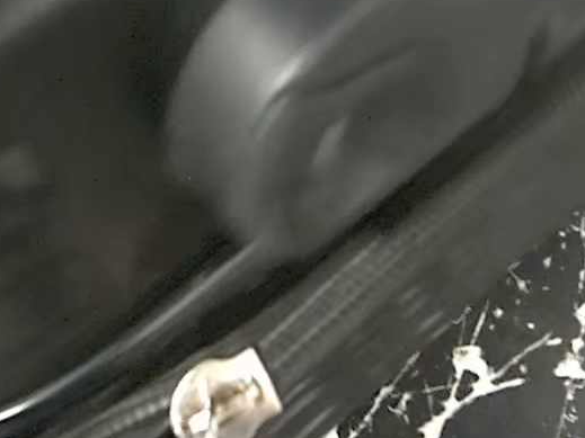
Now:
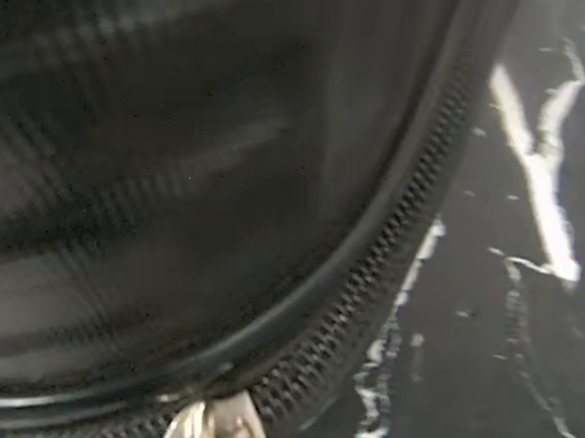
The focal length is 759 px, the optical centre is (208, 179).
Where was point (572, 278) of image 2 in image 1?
out of view
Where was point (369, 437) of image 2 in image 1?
out of view
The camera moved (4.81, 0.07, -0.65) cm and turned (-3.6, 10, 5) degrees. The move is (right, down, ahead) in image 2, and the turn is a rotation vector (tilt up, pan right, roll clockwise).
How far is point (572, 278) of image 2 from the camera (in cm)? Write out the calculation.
Same point in image 1: out of view, so can't triangulate
Depth ≈ 21.9 cm
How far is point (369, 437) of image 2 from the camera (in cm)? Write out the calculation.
Same point in image 1: out of view, so can't triangulate
Depth ≈ 20.0 cm
